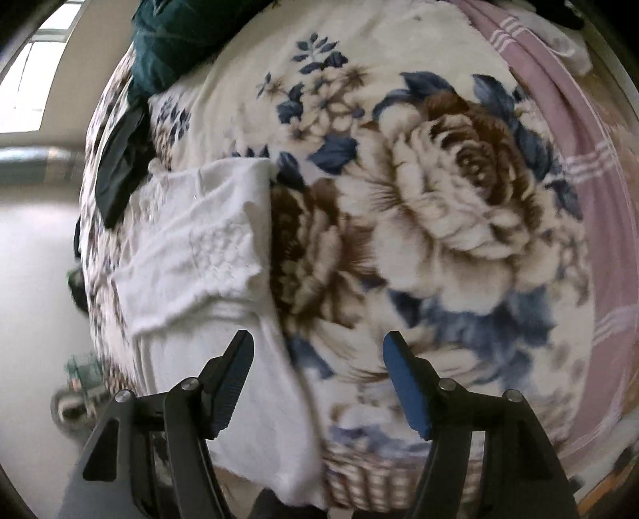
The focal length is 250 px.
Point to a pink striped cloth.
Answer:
(590, 168)

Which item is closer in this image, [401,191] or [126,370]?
[401,191]

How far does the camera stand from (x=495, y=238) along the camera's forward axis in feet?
0.514

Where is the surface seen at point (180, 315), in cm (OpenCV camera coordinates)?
(-22.0, 6.5, 34.4)

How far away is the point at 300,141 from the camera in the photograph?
0.750 feet

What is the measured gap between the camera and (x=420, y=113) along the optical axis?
16.9cm

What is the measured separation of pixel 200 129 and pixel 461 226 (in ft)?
1.209

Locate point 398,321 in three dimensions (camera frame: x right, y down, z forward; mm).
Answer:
(69, 40, 201)

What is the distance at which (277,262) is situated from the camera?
0.255m

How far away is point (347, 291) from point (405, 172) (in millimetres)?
117

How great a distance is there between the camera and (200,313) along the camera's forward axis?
31.4cm

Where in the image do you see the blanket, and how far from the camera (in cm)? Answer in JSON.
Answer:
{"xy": [459, 191], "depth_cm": 16.7}

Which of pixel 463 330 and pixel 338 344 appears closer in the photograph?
pixel 463 330

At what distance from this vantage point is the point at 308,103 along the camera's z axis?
0.218 m

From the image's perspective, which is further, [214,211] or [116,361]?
[116,361]

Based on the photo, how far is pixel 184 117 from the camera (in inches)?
12.31

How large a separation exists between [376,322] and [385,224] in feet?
0.282

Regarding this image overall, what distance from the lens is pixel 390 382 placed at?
0.206 m

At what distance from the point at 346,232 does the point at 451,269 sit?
0.316ft
